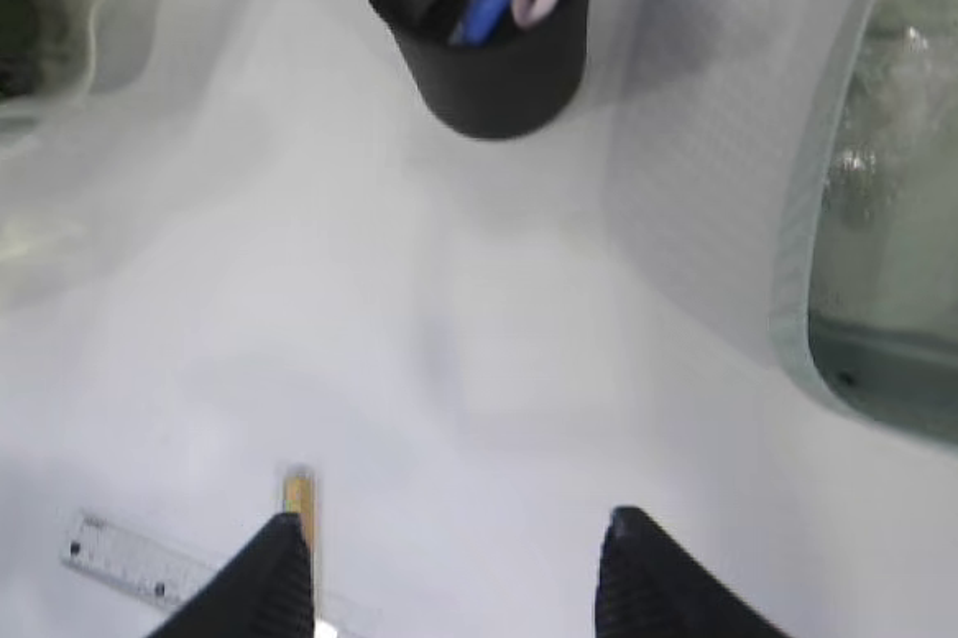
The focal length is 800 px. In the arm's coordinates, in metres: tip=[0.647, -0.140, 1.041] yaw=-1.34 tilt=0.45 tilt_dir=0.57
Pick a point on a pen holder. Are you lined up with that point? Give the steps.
Pen holder: at (503, 89)
Spot straight below the gripper: (524, 415)
Gap right in the picture ≈ -0.005 m
Gap up in the picture ≈ 0.128 m
Picture right, in the arm's axes = (cos(yaw), sin(yaw)) = (cos(-1.34), sin(-1.34)) = (0.229, -0.973)
Picture up, in the arm's axes = (-sin(yaw), cos(yaw)) = (0.973, 0.229)
Move = gap right × picture right + gap up × picture up = -0.005 × (0.229, -0.973) + 0.128 × (0.973, 0.229) = (0.123, 0.034) m
Goal = tip + move = (0.647, -0.140) + (0.123, 0.034) = (0.770, -0.106) m
Distance to move = √(0.123² + 0.034²) = 0.128 m
Lined up (within 0.02 m)? 0.128 ≥ 0.02, so no
